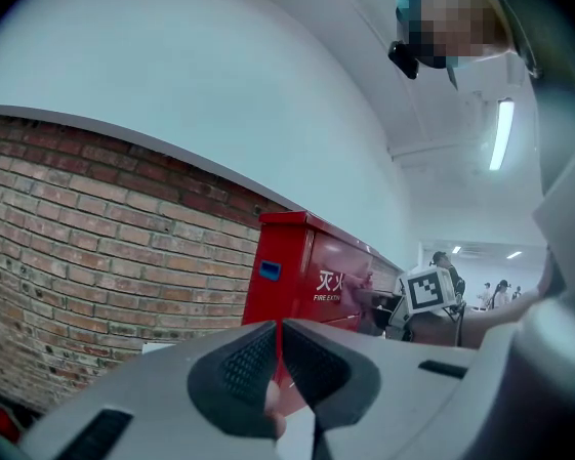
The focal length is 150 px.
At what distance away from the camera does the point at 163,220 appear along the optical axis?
45.3cm

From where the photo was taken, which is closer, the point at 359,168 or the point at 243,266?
the point at 243,266

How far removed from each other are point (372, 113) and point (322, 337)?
2.34 metres

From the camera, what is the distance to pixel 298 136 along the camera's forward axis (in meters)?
0.70

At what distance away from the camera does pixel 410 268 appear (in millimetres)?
2874

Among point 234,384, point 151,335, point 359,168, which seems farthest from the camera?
point 359,168

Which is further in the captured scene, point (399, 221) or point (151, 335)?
point (399, 221)

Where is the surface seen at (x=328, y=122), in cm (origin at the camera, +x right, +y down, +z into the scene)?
(26.4, -68.6, 88.3)

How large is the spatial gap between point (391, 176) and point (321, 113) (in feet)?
4.80

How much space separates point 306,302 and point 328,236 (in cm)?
14.7

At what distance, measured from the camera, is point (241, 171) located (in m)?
0.51

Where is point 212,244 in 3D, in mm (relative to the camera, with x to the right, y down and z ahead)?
(-294, 54, 569)

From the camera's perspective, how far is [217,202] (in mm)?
586

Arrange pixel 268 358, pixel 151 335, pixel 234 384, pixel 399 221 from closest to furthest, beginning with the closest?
pixel 234 384
pixel 268 358
pixel 151 335
pixel 399 221

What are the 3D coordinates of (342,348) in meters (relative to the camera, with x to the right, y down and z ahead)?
(0.028, 0.057, 0.061)

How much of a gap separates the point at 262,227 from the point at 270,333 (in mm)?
349

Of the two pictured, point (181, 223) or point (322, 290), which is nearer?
point (322, 290)

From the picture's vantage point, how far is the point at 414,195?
2.80 metres

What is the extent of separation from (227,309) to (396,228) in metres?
2.20

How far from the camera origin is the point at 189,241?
510mm

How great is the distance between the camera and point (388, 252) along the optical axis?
1684 mm

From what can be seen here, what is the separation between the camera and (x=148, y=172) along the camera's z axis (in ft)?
1.36

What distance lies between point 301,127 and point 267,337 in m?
0.87
